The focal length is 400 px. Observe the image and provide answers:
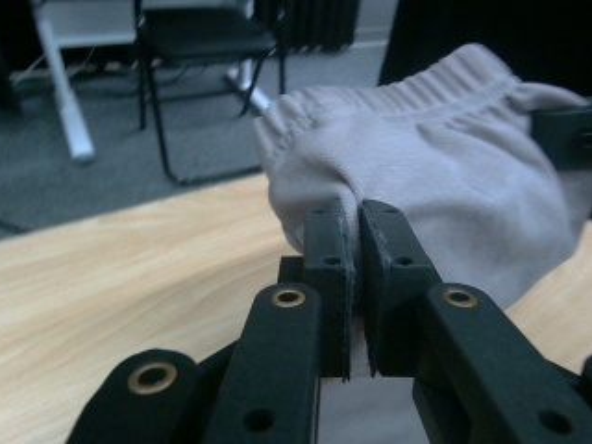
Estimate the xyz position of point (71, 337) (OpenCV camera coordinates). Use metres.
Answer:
(-0.159, 0.082, 0.291)

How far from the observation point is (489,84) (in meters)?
0.17

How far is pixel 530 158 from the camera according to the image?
0.513 feet

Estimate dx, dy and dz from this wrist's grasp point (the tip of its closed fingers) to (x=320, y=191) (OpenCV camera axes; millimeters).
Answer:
(-8, -16, -6)

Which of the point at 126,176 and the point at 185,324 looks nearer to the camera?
the point at 185,324

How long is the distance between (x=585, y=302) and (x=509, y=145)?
11.56 inches

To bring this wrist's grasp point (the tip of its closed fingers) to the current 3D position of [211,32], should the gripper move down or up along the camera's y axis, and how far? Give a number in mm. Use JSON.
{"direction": "up", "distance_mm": 583}

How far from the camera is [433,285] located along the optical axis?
72 mm

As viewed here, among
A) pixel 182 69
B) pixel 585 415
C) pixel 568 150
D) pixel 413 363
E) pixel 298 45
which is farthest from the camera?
pixel 298 45

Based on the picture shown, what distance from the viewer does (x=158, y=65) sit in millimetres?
2064

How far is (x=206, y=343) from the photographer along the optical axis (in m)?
0.30

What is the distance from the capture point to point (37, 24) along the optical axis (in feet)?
4.72

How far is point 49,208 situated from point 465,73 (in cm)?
138.2

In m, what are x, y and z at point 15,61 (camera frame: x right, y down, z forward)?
(-1.147, -0.657, 1.686)

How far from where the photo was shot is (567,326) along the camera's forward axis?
33.7 centimetres

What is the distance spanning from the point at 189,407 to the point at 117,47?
2.15 metres

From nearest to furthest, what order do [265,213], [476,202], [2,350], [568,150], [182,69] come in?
[476,202] → [568,150] → [2,350] → [265,213] → [182,69]

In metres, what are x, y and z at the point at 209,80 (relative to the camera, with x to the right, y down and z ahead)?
(-0.424, -0.702, 2.008)

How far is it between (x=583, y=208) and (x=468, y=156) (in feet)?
0.23

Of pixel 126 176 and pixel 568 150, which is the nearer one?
pixel 568 150

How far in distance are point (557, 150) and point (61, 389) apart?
31.3 centimetres

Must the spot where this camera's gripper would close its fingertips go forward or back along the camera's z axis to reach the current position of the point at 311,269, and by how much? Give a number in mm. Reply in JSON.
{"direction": "back", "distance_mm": 37}

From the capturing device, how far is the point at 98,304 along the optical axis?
313mm

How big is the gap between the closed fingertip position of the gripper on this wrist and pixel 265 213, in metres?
0.30

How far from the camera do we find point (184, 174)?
4.747ft

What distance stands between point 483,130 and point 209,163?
141.8 centimetres
